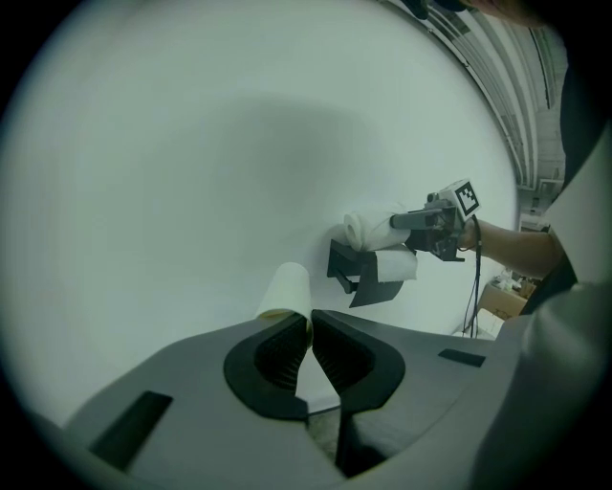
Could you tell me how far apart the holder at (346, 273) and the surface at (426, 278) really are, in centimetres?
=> 40.1 cm
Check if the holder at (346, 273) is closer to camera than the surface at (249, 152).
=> nope
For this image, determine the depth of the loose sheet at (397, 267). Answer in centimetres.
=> 24.9 cm
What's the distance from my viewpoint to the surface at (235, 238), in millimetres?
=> 284 mm
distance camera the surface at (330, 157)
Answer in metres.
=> 0.292 m
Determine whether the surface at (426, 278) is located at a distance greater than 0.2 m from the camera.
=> yep
